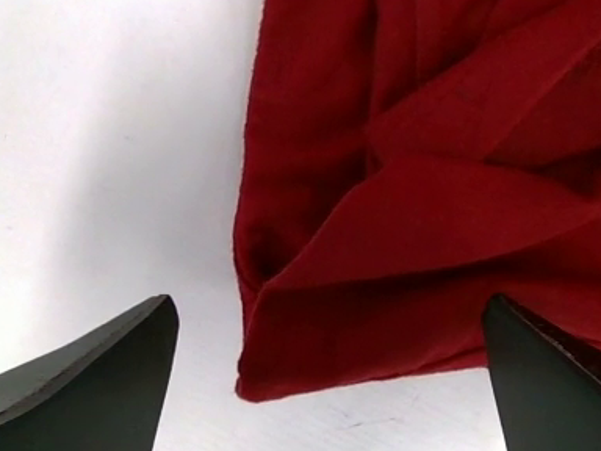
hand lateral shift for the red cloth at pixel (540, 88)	Right 1.8 inches
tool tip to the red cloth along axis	1.0 inches
